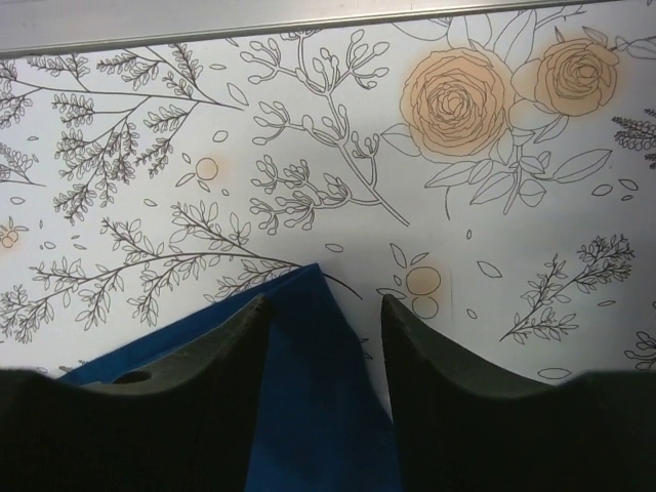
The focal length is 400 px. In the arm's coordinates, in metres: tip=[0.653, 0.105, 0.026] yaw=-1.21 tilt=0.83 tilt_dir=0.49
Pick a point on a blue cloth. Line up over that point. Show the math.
Blue cloth: pixel (324, 435)
Going straight down, the gripper lands at: (326, 299)
Error right in the picture ≈ -0.001 m
Error up in the picture ≈ -0.054 m
Picture right, in the arm's axes = (cos(yaw), sin(yaw)) = (cos(-1.21), sin(-1.21)) = (0.353, -0.936)
Picture up, in the arm's axes = (-sin(yaw), cos(yaw)) = (0.936, 0.353)
Move = error right · picture right + error up · picture up = -0.001 · (0.353, -0.936) + (-0.054) · (0.936, 0.353) = (-0.051, -0.018) m
Target = tip + move = (0.653, 0.105) + (-0.051, -0.018) = (0.602, 0.087) m
Distance to move = √((-0.051)² + (-0.018)²) = 0.054 m
Already lined up (within 0.02 m)? 0.054 ≥ 0.02, so no
